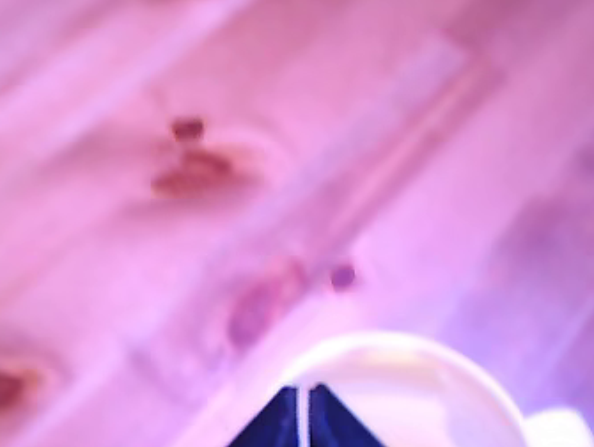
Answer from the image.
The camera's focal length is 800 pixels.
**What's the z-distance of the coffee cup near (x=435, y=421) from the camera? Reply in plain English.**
The camera is separated from the coffee cup near (x=435, y=421) by 10.3 inches.

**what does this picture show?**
a blurry, pink-tinted view of a wooden surface with dark knots, with a pale round cup-like object at the bottom edge behind the dark gripper tips.

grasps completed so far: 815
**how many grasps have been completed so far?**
815 grasps

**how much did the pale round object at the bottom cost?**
i can't tell its price from a photo.

